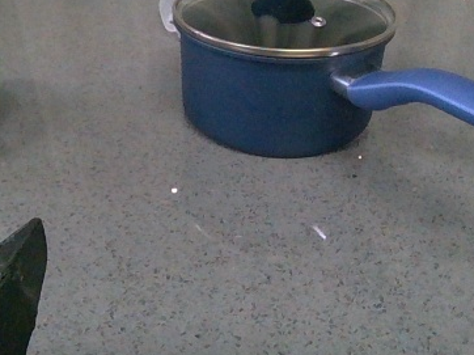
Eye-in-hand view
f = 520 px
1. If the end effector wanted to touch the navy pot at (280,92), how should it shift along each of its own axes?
right by 3.9 centimeters, down by 9.2 centimeters, forward by 23.6 centimeters
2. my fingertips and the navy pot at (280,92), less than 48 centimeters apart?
yes
